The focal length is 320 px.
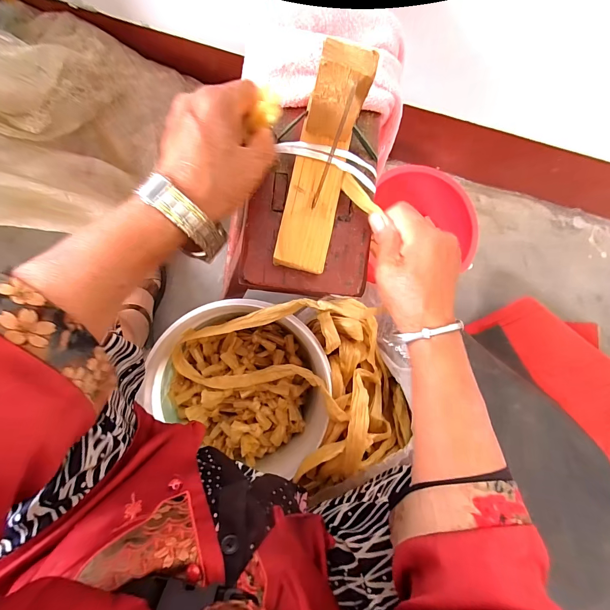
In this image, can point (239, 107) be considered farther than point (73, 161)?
No

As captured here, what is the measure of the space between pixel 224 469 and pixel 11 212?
0.461m

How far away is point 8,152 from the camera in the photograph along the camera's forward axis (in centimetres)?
47.1

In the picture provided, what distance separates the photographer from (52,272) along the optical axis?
0.598 ft

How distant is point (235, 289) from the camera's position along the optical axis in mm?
525

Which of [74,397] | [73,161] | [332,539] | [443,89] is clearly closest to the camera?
[74,397]

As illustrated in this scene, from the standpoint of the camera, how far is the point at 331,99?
243mm

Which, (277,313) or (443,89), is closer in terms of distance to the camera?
(277,313)

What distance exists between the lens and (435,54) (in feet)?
2.987

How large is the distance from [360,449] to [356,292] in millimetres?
220

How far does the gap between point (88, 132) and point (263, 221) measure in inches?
19.18

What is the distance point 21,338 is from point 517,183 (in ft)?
4.178

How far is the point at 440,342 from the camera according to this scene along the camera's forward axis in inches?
10.08

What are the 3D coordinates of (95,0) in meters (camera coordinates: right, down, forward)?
(-0.345, -0.502, 0.528)

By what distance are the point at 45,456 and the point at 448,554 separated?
0.879ft

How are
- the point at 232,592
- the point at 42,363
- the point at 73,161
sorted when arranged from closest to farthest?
the point at 42,363
the point at 232,592
the point at 73,161

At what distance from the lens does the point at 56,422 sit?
0.191m

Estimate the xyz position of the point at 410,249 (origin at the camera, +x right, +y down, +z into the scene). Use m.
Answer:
(0.086, -0.045, 0.260)

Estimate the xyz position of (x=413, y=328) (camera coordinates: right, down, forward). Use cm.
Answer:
(8.8, 1.9, 26.0)

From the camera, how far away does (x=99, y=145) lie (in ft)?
1.876

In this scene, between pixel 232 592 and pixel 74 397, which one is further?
pixel 232 592

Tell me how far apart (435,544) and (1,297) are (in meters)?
0.313

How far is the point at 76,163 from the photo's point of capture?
1.740ft
